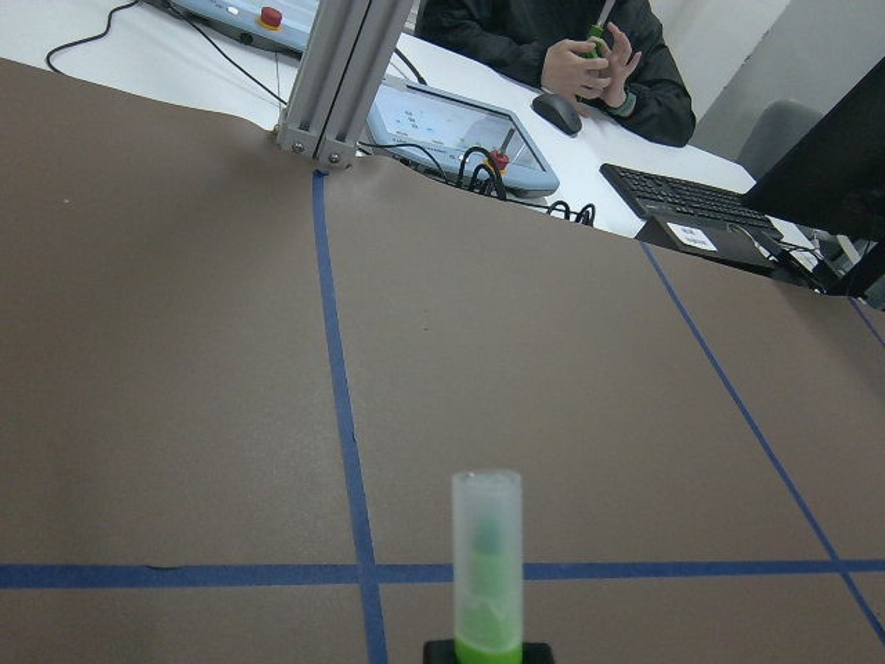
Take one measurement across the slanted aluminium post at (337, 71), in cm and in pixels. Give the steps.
Actual span ≈ 6.2 cm
Edge pixels: (303, 59), (377, 86)
Apparent span = √((377 − 303)² + (86 − 59)²) = 79 px
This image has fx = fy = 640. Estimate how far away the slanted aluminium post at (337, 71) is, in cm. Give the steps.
Distance = focal length × actual span ÷ apparent span = 640 × 6.2 ÷ 79 = 50.2 cm
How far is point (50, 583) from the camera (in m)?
0.263
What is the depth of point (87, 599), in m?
0.265
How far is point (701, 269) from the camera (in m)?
0.778
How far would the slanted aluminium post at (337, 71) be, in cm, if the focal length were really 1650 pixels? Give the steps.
Distance = focal length × actual span ÷ apparent span = 1650 × 6.2 ÷ 79 = 129.5 cm
